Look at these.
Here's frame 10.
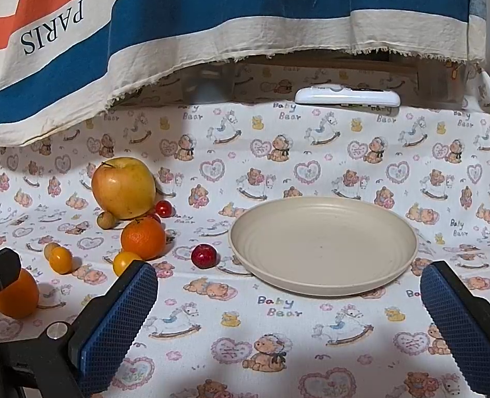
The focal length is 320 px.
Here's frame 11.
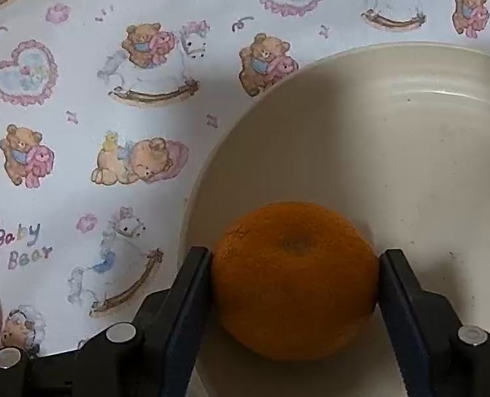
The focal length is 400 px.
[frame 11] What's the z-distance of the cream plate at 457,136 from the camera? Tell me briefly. The depth is 159mm.
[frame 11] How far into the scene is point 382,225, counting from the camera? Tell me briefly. Roughly 147mm.
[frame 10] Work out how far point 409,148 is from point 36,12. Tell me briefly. I get 593mm.
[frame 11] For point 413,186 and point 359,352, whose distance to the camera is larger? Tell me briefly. Farther: point 413,186
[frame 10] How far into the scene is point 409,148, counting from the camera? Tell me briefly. It's 402mm away.
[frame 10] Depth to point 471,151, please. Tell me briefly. The depth is 389mm.
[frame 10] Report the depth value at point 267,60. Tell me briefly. Estimated at 515mm.
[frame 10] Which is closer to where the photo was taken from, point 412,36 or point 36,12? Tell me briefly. Point 412,36 is the nearer one.
